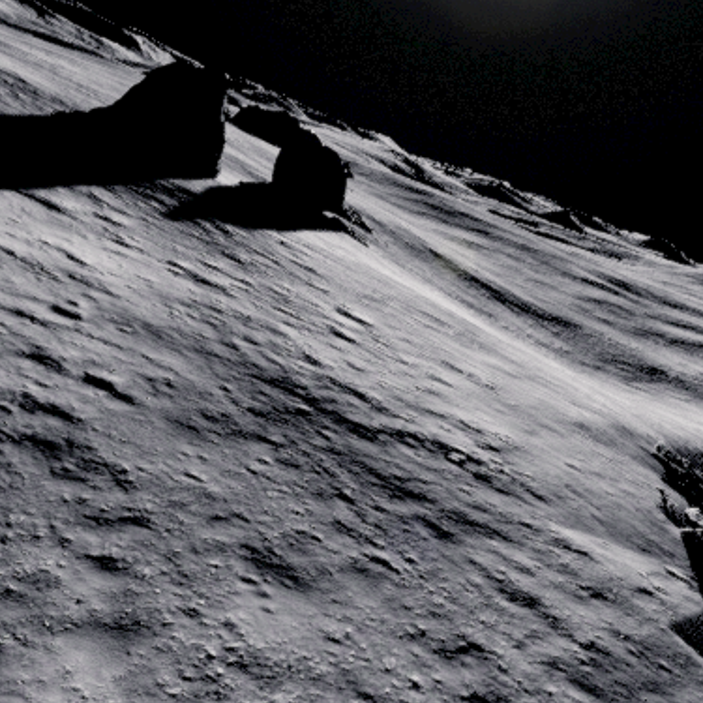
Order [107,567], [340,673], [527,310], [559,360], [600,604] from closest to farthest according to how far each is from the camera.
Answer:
[340,673] < [107,567] < [600,604] < [559,360] < [527,310]

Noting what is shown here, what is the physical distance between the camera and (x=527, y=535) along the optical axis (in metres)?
13.4

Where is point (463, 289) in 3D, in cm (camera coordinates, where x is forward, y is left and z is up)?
(6867, -1330, 701)

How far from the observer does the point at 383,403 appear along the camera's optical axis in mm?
17467

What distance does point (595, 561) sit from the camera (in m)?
13.3

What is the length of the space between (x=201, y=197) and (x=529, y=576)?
28.0 meters

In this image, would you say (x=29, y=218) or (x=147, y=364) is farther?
(x=29, y=218)

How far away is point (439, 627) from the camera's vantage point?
32.2ft

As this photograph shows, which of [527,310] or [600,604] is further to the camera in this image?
[527,310]

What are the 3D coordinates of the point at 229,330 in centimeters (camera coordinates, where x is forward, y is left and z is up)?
(1834, 343, 54)

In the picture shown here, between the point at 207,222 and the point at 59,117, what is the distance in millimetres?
13231

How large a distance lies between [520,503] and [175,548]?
8687mm

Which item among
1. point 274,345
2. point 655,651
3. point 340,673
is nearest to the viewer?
point 340,673

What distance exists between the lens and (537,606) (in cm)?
1106

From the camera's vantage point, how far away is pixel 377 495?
12966mm

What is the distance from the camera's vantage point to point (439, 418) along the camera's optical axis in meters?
17.9

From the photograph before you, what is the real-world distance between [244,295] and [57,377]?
936cm

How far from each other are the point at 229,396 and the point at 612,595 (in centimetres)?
983

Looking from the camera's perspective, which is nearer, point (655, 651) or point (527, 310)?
point (655, 651)

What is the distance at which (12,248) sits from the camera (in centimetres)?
1850

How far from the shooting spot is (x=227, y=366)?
16.2 metres

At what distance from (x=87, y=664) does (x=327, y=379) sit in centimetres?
1078

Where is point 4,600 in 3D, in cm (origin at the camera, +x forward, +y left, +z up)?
(808, 427, -316)
